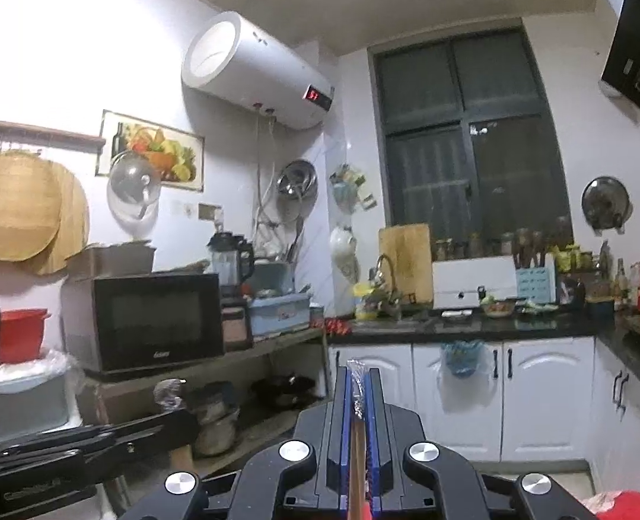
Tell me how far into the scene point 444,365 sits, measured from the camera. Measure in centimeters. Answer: ~147.9 centimeters.
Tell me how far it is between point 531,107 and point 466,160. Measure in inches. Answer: ~22.6 inches.
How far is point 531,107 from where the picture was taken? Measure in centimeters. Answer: ~186.4 centimeters.
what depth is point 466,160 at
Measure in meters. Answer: ~2.125 meters.
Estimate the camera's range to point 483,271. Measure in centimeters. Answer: ~191.9 centimeters.
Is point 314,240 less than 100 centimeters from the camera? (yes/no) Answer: No.
